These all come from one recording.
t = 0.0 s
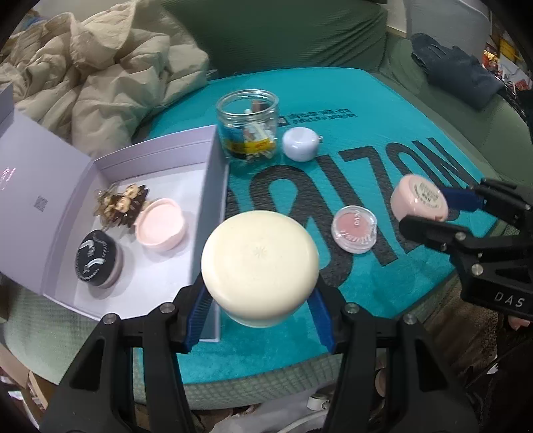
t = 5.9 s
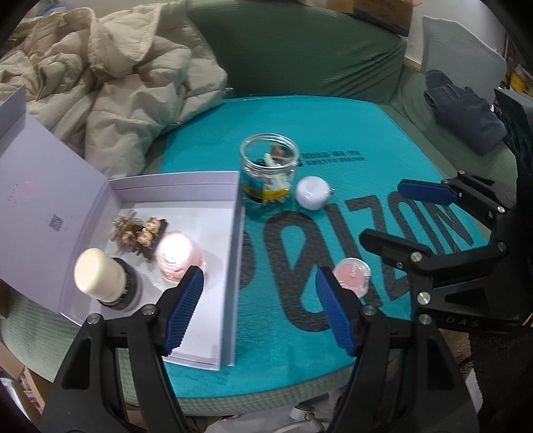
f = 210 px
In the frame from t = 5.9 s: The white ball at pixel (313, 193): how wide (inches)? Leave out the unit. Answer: 1.9
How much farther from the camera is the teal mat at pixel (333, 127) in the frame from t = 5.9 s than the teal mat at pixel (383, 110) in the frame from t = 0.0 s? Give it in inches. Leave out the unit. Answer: 3.5
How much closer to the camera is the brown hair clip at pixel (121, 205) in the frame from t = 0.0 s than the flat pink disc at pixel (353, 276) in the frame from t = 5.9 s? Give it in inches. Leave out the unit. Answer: 1.4
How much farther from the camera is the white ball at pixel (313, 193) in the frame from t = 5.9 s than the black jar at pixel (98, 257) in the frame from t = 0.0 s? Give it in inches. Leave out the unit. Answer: 4.1
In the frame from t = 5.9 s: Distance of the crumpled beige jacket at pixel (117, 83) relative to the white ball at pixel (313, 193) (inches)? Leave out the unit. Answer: 16.2
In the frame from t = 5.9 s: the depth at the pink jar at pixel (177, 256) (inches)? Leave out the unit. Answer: 7.8
